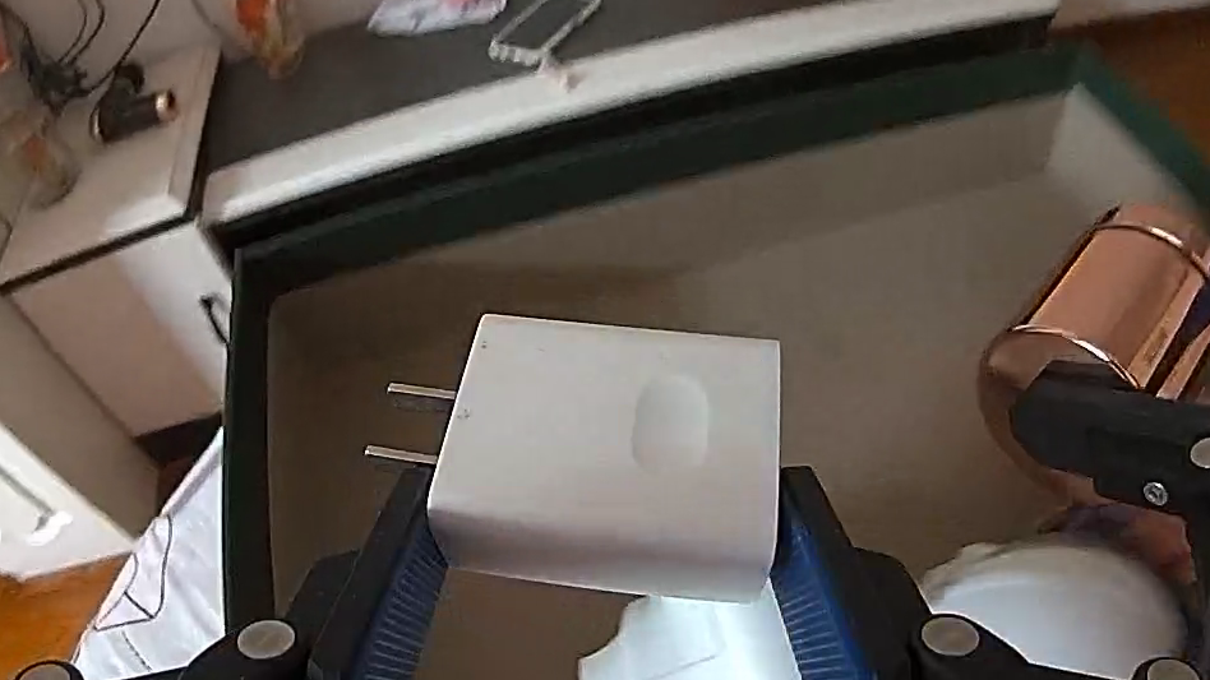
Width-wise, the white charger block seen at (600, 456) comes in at 4.9 cm.
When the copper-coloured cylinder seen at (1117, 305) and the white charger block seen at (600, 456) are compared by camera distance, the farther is the copper-coloured cylinder.
